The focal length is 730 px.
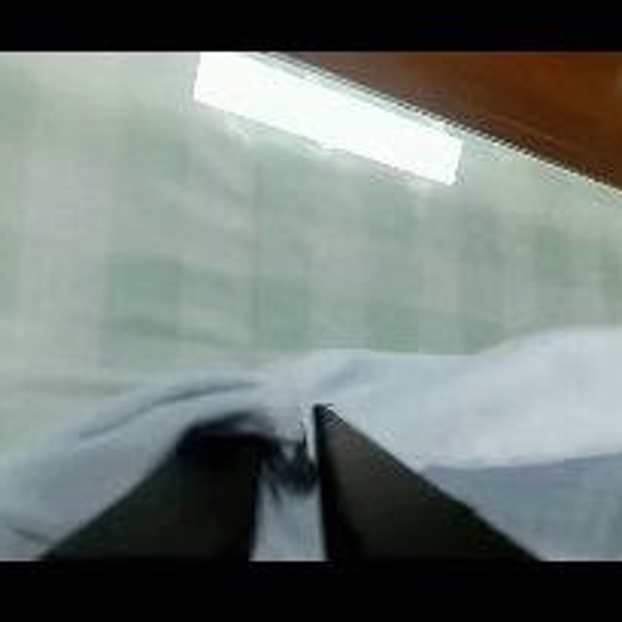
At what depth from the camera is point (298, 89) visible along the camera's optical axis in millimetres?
441

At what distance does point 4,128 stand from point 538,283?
0.378 metres

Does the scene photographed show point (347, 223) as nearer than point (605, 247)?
Yes

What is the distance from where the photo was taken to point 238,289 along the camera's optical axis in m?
0.386

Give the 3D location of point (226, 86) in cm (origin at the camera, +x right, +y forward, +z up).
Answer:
(-4.8, 41.0, 12.6)

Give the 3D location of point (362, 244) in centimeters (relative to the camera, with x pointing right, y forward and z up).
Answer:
(3.1, 44.6, 4.1)

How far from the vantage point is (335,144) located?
44.8 centimetres

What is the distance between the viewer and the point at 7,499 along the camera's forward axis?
297 millimetres

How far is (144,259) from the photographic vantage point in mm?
359

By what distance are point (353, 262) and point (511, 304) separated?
14.3cm

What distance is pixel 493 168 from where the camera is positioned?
0.532 metres

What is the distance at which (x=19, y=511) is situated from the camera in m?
0.299

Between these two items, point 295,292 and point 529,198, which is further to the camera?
point 529,198

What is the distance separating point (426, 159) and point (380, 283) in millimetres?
101

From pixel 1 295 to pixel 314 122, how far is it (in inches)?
8.46

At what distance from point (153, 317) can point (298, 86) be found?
0.583 ft

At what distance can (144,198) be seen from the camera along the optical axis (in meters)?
0.366

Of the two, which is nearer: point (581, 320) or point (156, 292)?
point (156, 292)

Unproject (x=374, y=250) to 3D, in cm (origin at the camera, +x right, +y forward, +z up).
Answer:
(3.9, 45.1, 3.7)

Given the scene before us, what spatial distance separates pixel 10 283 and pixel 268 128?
0.574ft

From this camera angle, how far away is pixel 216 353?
0.369 meters
